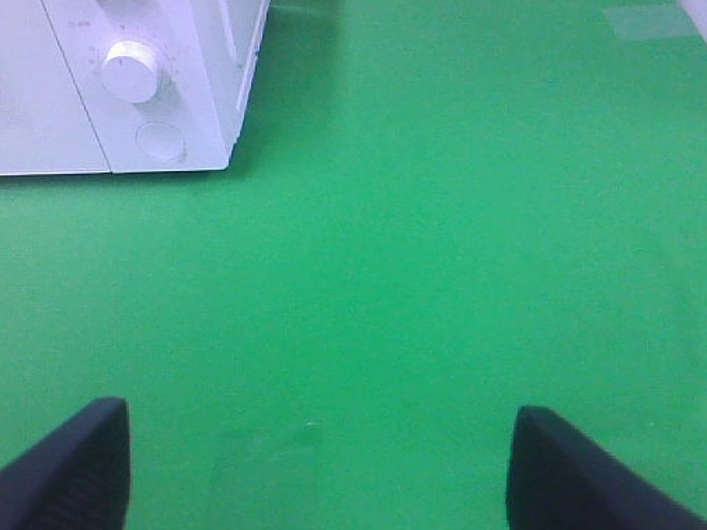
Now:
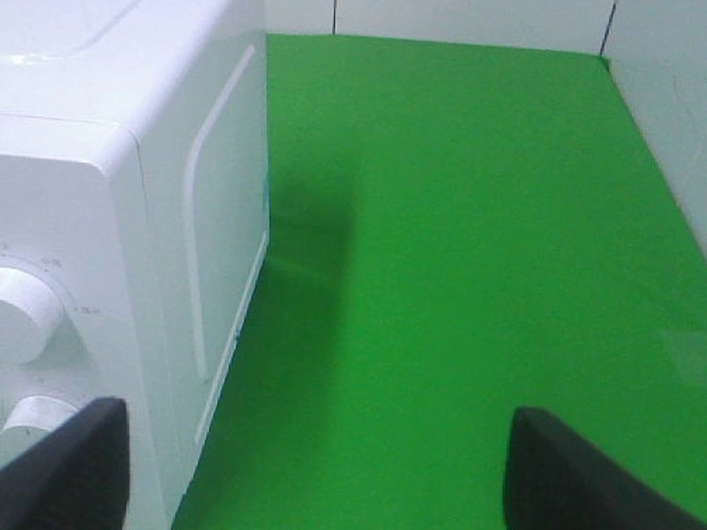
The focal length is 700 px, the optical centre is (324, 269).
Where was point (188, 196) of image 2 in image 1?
out of view
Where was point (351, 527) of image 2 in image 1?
[360, 159]
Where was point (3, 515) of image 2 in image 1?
on the gripper
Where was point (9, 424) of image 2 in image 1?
[105, 63]
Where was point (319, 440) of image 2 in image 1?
[331, 114]
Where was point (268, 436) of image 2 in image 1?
[292, 117]
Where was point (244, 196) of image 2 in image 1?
out of view
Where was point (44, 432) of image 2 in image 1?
[131, 62]
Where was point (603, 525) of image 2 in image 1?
on the gripper
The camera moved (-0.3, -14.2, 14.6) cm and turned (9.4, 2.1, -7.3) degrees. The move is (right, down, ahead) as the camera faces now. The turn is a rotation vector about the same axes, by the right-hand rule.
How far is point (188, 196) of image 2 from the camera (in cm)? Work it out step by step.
Match in image 1: out of view, so can't triangulate
Estimated depth ≈ 33.4 cm
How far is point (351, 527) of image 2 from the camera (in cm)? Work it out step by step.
Match in image 1: (360, 159)
Lens distortion: small
Corrected for the turn = (360, 159) rotated by (-9.4, -2.1, 7.3) degrees = (340, 278)
Disparity in y = 278 − 527 = -249 px
Pixels from centre = 278 − 269 = 9 px
Depth = (focal length × move down − pixels from centre × move ahead) / disparity = (700 × (-14.2) − 9 × 14.6) / (-249) = (-9940 − 131.4) / (-249) = -10071.4 / (-249) = 40.4 cm
